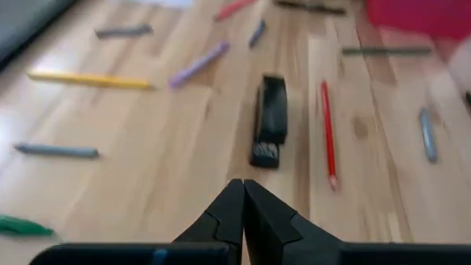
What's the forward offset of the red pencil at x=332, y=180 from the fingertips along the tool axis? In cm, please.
Approx. 15.6 cm
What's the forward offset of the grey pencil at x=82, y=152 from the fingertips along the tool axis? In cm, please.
Approx. 16.5 cm
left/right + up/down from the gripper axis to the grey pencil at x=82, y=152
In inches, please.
Left: 6.4 in and down: 1.8 in
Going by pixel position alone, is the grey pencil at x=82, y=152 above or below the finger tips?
Above
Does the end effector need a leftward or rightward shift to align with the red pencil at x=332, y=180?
Right
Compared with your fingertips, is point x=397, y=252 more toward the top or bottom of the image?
Bottom
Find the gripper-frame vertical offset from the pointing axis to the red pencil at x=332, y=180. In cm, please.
Down: 7.5 cm
